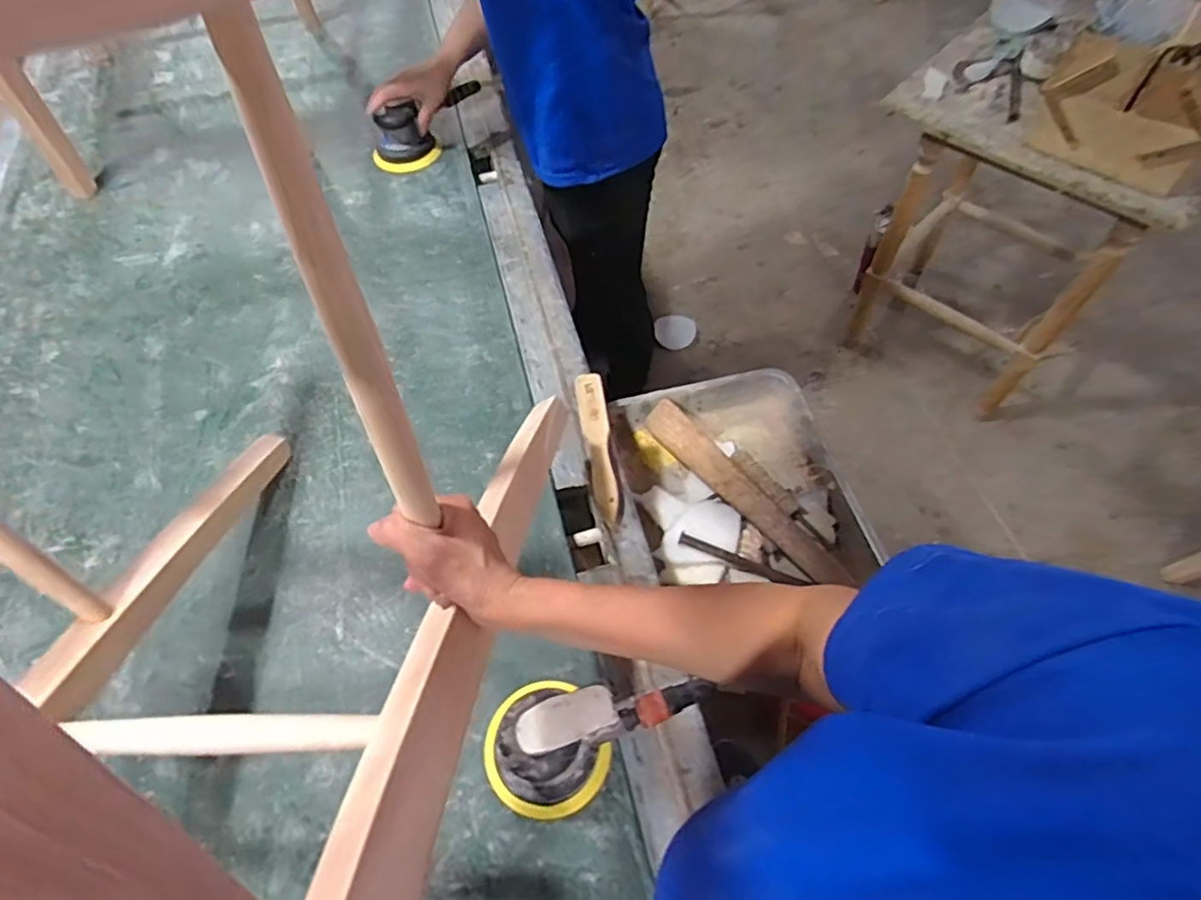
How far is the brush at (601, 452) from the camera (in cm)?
77.8
